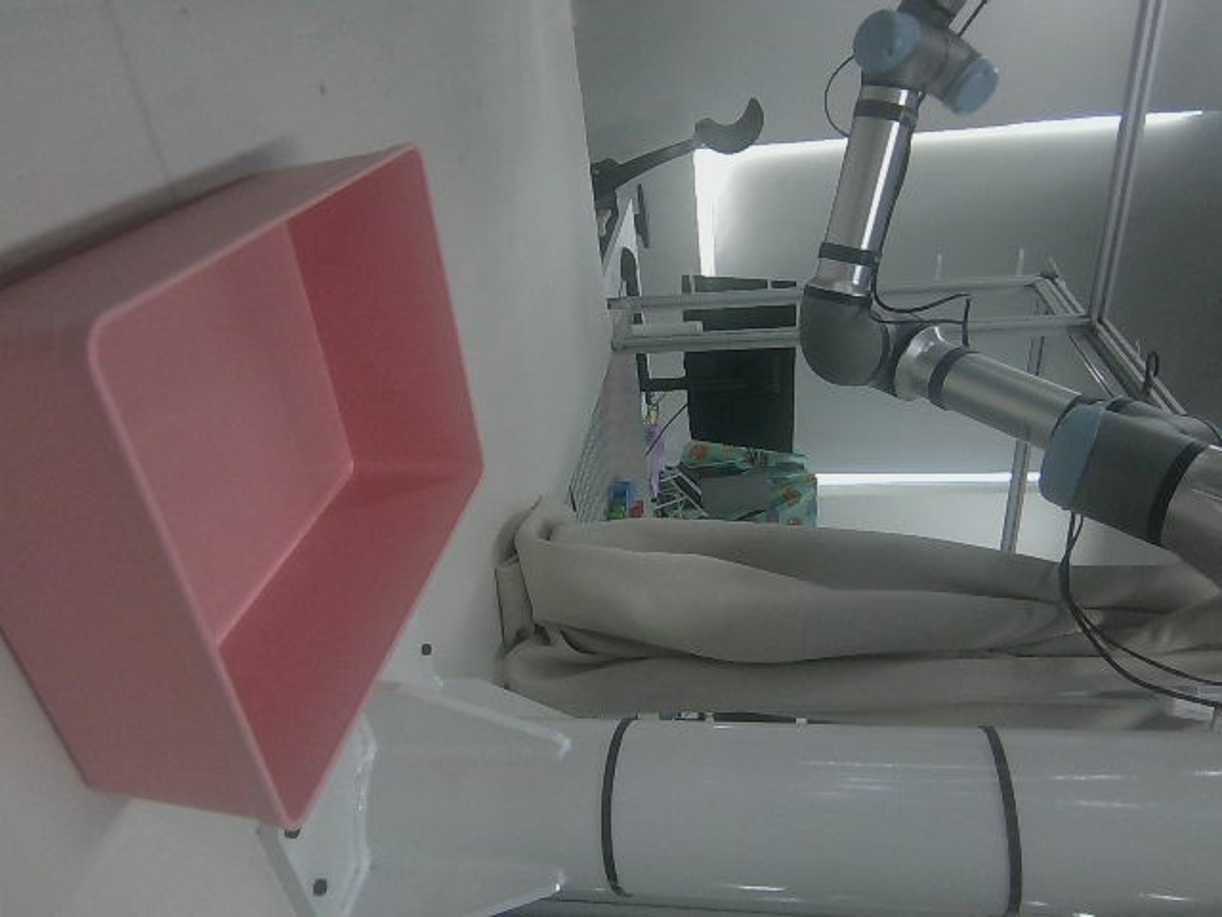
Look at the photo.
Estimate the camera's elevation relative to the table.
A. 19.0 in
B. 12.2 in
B. 12.2 in
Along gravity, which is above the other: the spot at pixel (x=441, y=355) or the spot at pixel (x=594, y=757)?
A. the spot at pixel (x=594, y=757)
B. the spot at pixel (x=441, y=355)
A. the spot at pixel (x=594, y=757)
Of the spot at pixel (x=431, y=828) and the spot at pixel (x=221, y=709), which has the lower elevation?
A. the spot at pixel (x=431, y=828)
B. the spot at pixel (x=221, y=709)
A. the spot at pixel (x=431, y=828)
